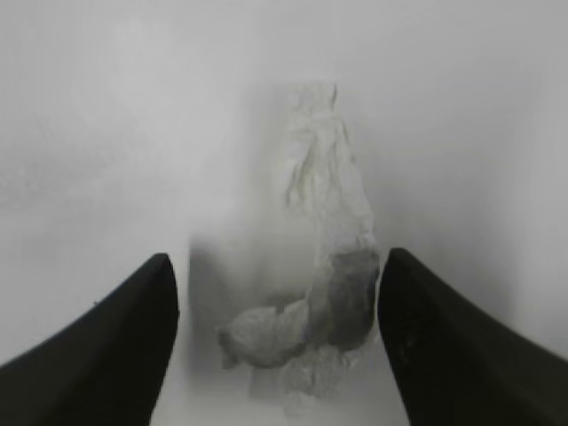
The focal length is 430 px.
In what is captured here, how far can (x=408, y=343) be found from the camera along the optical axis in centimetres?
10.1

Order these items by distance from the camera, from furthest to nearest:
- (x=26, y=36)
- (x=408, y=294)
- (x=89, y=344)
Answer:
(x=26, y=36), (x=408, y=294), (x=89, y=344)

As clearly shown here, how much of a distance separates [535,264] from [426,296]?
6.6cm

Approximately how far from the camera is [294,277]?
13.5 cm

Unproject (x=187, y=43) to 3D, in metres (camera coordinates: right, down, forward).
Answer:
(-0.028, -0.043, 0.123)

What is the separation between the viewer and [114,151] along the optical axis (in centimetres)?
12.9

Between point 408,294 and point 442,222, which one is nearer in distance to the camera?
point 408,294

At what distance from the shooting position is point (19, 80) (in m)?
0.123

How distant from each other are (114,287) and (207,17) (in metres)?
0.086

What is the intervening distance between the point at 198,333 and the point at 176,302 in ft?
0.087

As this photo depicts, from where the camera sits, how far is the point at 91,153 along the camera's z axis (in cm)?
12.8

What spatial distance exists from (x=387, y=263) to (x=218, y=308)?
2.22 inches

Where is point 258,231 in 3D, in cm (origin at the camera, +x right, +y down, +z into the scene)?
(-0.8, 1.1, 13.4)

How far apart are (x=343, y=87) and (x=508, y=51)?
0.048m

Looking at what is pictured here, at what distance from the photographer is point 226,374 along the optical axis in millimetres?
142

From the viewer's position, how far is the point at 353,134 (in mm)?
129

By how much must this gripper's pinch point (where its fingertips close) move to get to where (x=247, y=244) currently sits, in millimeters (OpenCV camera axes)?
(-11, -11, 13)

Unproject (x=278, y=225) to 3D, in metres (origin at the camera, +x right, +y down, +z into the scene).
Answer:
(-0.002, 0.009, 0.130)

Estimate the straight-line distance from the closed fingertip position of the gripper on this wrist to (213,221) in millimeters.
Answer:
30

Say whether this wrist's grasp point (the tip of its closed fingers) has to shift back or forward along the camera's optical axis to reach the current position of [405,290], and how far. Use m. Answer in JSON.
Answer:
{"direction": "back", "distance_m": 0.020}

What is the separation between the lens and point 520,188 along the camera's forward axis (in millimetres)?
133

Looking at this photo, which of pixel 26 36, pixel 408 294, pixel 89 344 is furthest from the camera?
pixel 26 36

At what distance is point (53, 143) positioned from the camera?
0.417 feet

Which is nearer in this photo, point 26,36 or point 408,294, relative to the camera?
point 408,294

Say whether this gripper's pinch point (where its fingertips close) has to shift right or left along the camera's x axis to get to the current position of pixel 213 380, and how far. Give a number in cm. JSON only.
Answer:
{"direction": "left", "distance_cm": 2.2}

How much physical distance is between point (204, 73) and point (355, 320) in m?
0.080
